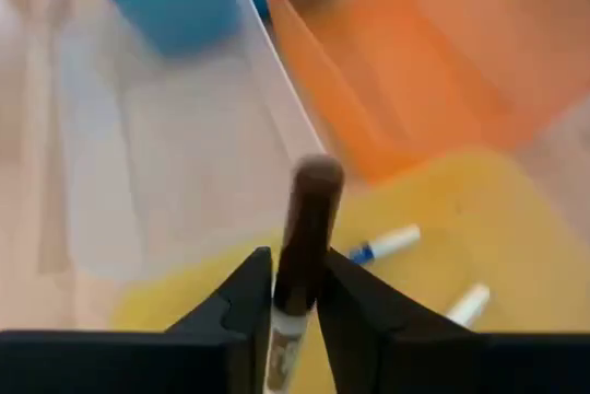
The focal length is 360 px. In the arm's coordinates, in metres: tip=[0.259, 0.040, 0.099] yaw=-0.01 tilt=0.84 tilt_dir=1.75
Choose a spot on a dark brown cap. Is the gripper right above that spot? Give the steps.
Dark brown cap: at (308, 219)
Spot straight below the gripper: (310, 311)
Offset right in the picture ≈ 0.008 m
Offset up in the picture ≈ -0.001 m
Picture right, in the arm's axes = (cos(yaw), sin(yaw)) = (cos(-0.01), sin(-0.01)) = (1.000, -0.010)
Picture up, in the arm's axes = (-sin(yaw), cos(yaw)) = (0.010, 1.000)
Move = offset right × picture right + offset up × picture up = 0.008 × (1.000, -0.010) + (-0.001) × (0.010, 1.000) = (0.008, -0.001) m
New position = tip + move = (0.259, 0.040) + (0.008, -0.001) = (0.267, 0.039) m
Length of the move = √(0.008² + (-0.001)²) = 0.008 m
Lined up (within 0.02 m)? 0.008 < 0.02, so yes
